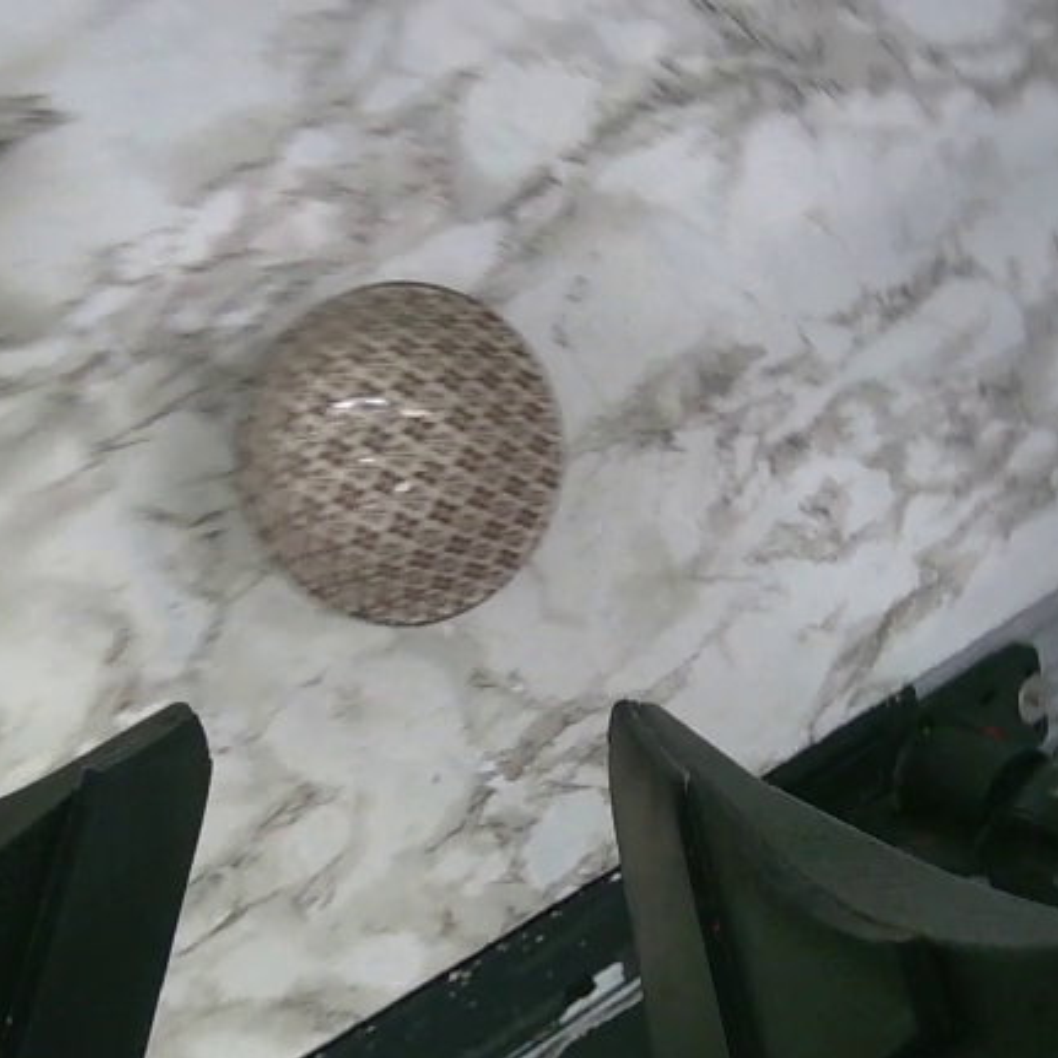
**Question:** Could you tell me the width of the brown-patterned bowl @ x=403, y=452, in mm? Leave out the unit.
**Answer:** 111

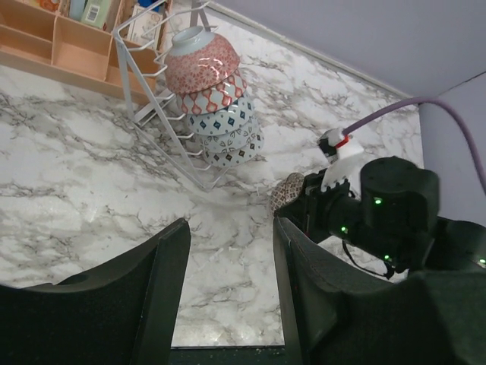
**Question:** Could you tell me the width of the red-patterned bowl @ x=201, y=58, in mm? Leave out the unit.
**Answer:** 99

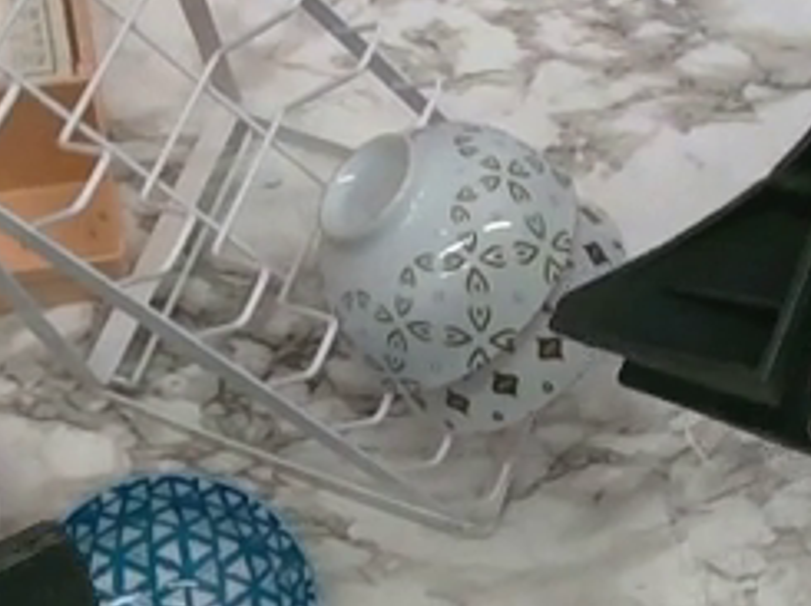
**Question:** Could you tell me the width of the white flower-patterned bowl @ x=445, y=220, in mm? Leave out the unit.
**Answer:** 102

